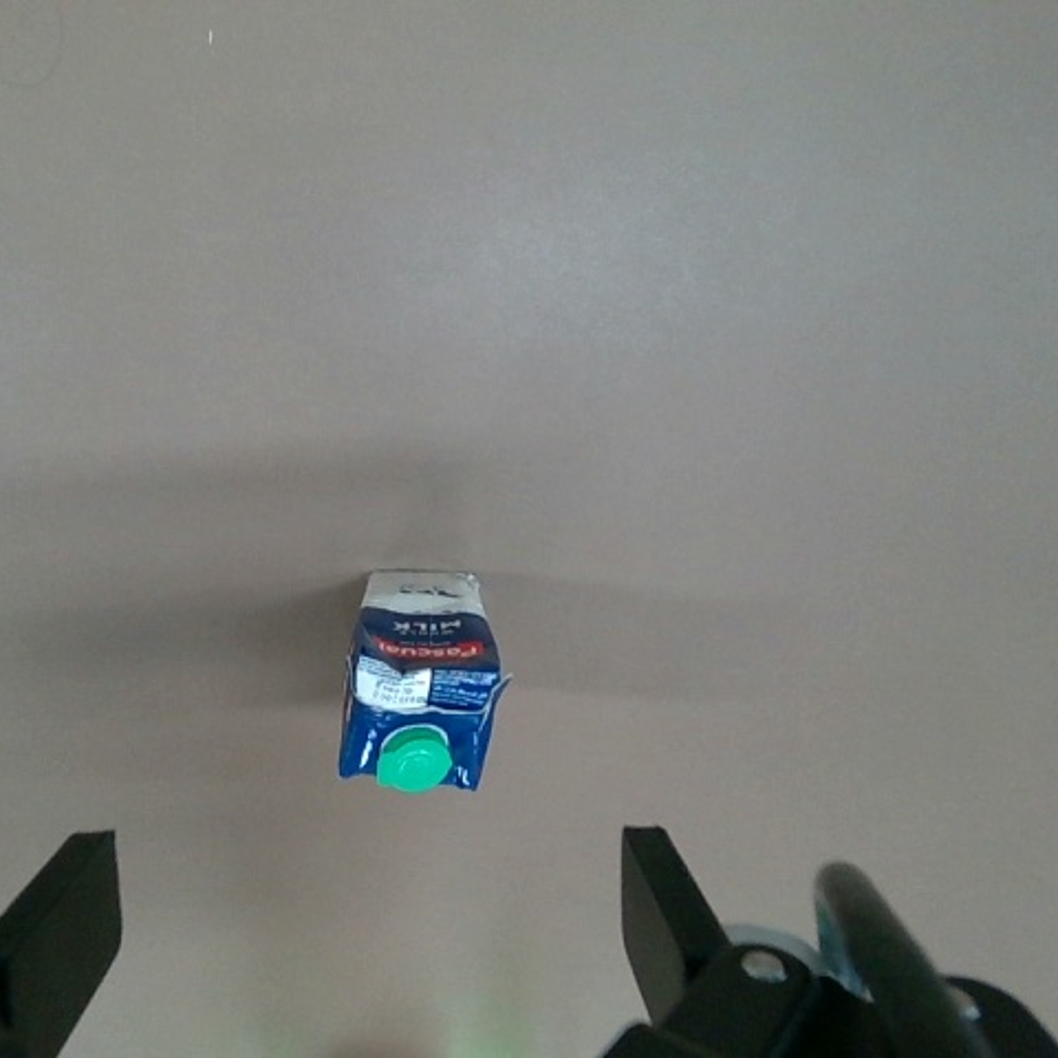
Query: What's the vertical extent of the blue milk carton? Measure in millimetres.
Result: 208
